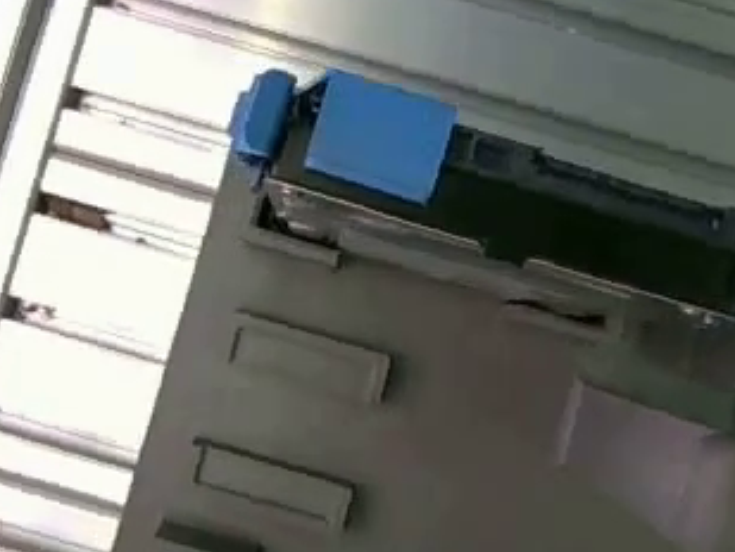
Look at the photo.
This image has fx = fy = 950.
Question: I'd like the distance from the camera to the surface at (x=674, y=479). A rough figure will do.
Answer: Close to 227 millimeters.

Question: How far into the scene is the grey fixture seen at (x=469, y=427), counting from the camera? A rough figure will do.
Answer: Roughly 337 millimeters.

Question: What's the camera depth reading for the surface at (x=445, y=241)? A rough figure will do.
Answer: 202 millimeters from the camera.

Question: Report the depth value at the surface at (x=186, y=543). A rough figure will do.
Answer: 313 millimeters, roughly.

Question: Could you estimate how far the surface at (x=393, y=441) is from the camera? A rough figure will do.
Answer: Its depth is about 335 millimeters.

